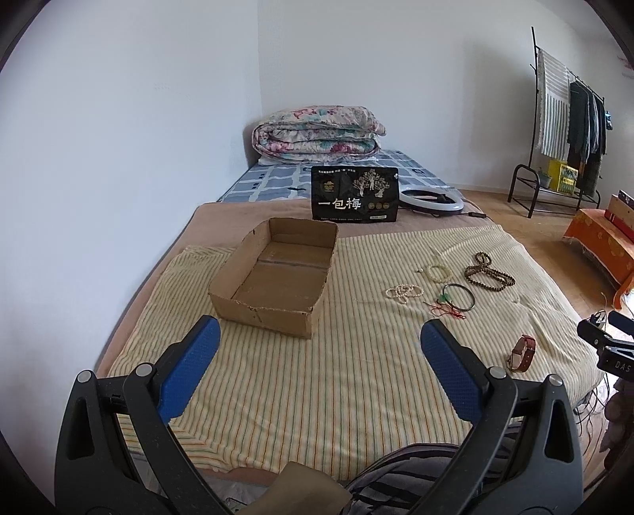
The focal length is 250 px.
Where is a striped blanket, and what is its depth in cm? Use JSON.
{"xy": [317, 376], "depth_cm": 29.2}
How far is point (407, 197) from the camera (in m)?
0.710
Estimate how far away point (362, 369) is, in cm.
29.8
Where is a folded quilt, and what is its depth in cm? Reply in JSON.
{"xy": [317, 134], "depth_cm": 124.5}
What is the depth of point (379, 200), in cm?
62.9
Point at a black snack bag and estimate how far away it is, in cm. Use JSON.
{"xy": [354, 192], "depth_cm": 62.6}
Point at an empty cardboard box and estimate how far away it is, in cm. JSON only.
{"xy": [274, 273], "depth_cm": 47.0}
